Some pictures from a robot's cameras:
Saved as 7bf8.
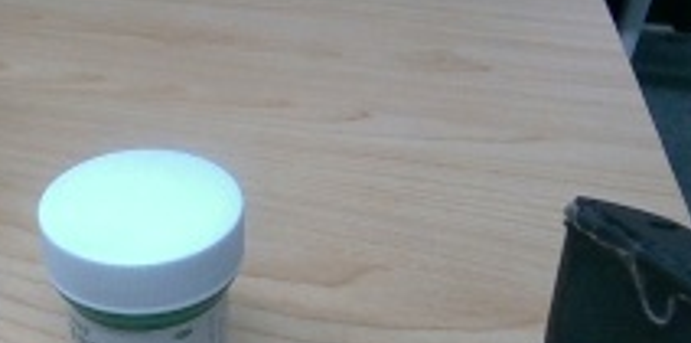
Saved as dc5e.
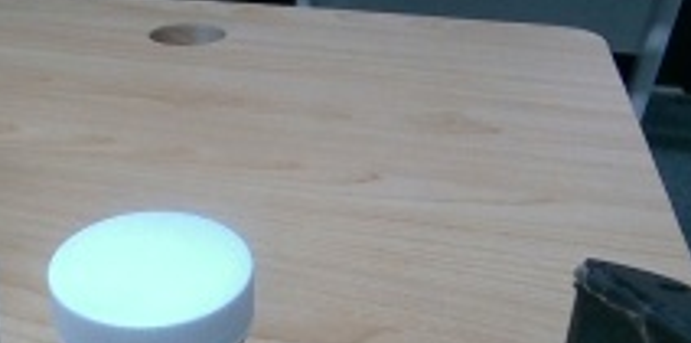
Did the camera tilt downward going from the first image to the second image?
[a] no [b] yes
[a] no

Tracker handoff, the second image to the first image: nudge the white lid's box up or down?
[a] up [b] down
[a] up

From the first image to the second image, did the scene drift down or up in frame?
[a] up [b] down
[b] down

